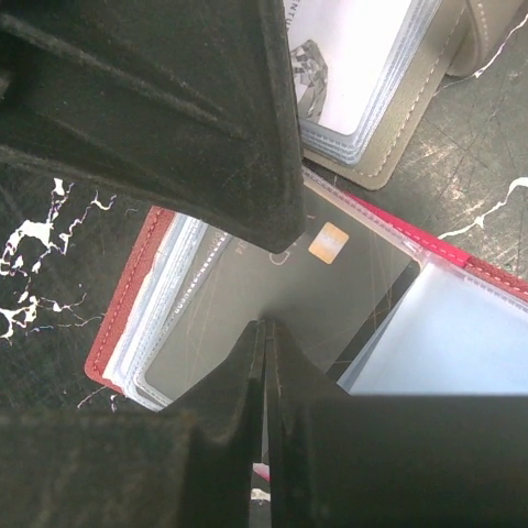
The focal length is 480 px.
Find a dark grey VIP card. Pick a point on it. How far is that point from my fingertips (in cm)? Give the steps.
Where the fingertips would meet: at (247, 325), depth ≈ 14.9 cm
Dark grey VIP card: at (328, 286), depth ≈ 15.0 cm
Ahead = object depth − fingertip depth = 15.0 − 14.9 = 0.1 cm
Right of the fingertips ≈ 2.5 cm
Down from the fingertips ≈ -1.2 cm
Straight-line distance = √(ahead² + right² + down²) = √(0.1² + 2.5² + (-1.2)²) = 2.8 cm
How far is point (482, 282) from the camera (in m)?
0.144
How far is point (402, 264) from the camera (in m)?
0.146
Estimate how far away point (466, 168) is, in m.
0.148
